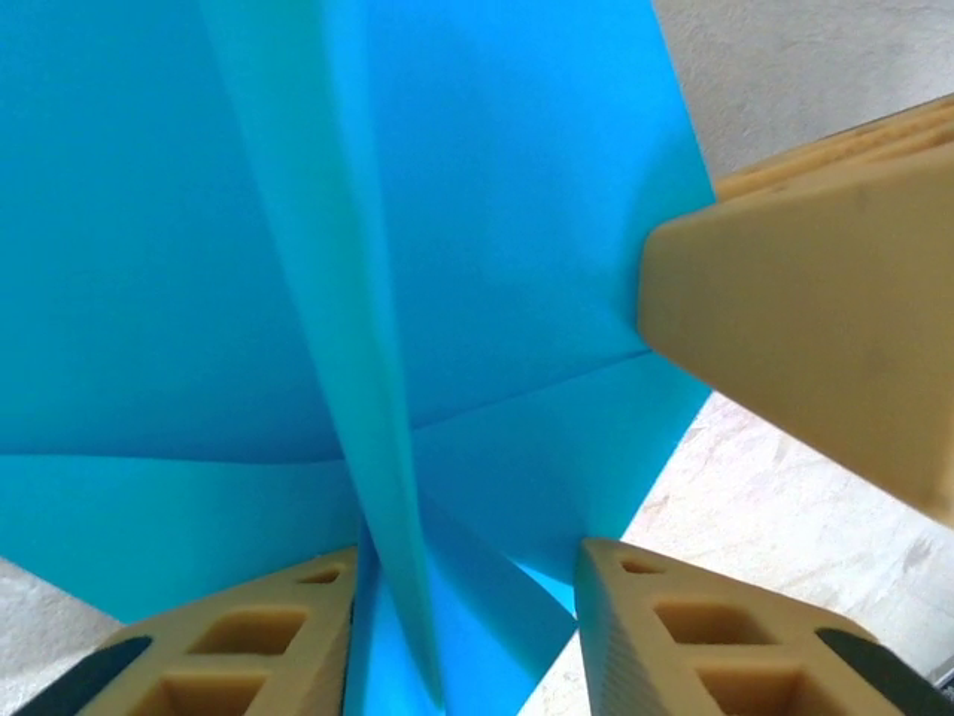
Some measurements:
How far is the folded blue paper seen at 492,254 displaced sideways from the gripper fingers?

0.2 cm right

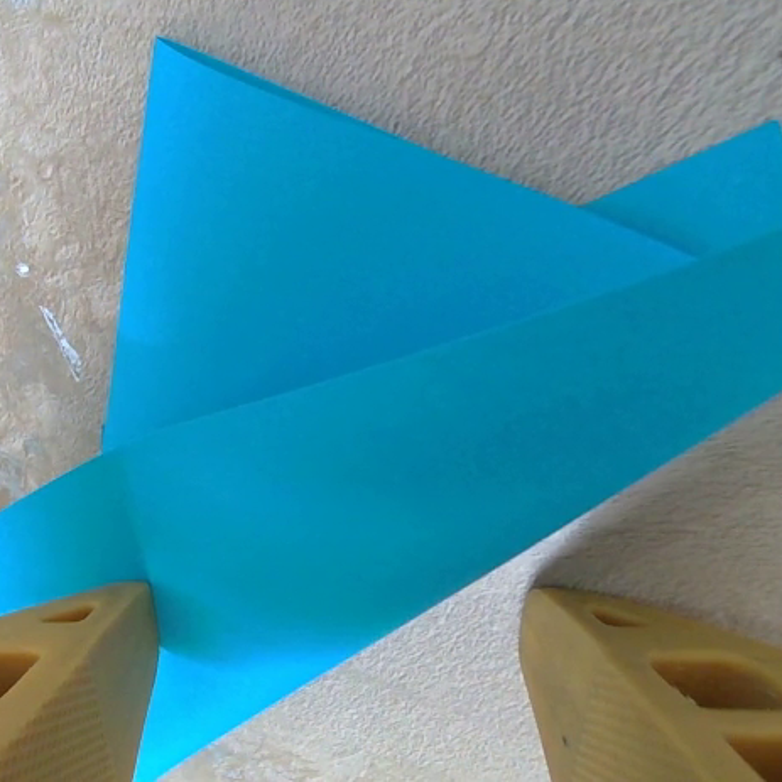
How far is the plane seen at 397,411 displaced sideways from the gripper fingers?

0.6 cm right

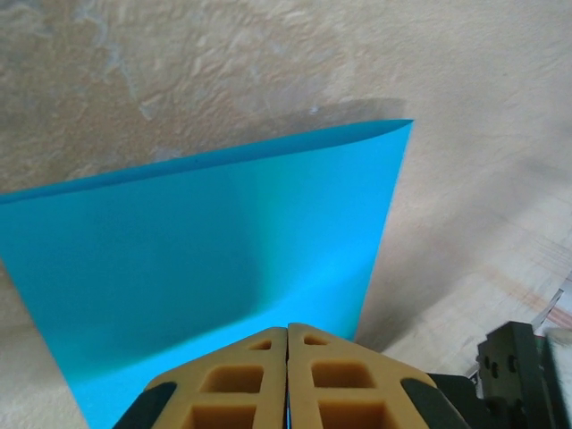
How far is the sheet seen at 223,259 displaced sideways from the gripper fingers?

1.5 cm left

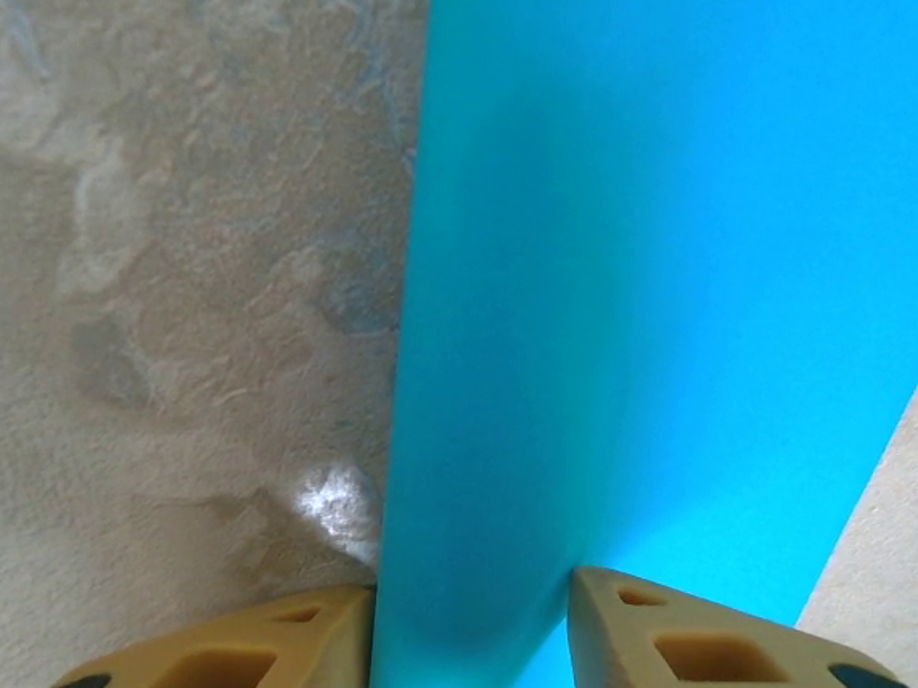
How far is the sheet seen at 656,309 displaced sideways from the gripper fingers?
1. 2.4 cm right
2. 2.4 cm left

1

